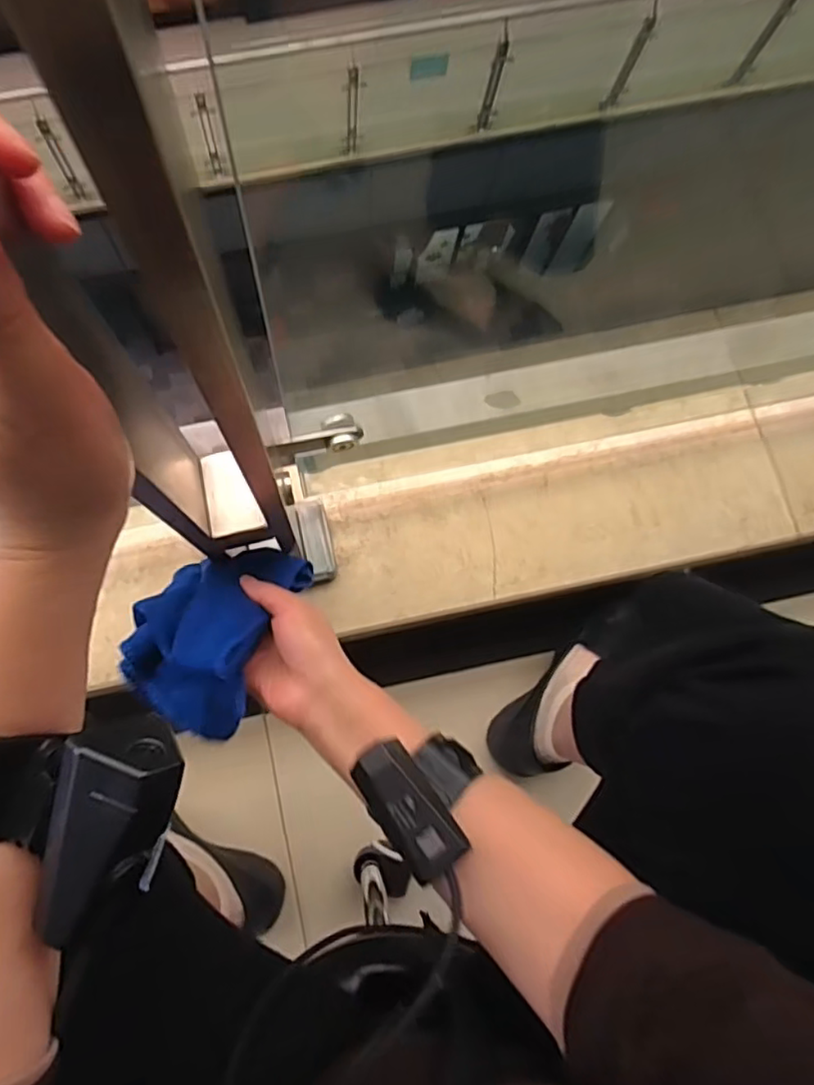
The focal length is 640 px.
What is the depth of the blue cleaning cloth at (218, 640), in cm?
45.5
